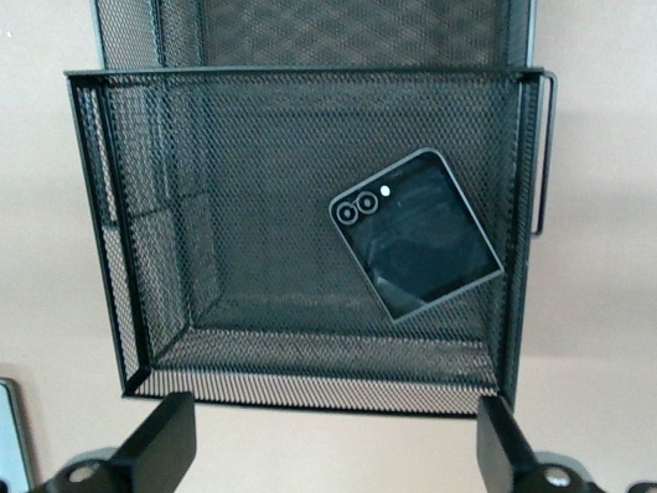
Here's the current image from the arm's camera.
> compared to the basket at pixel (241, 301), is the phone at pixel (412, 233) closer to or farther from the camera?
closer
> Which way — right or left — should the gripper move to back off from the phone?
left
> To come in line with the stationary gripper, must the basket at pixel (241, 301) move to the left? True or false?
false
> Which vertical direction in the image takes the gripper away from the phone, down or up?
down
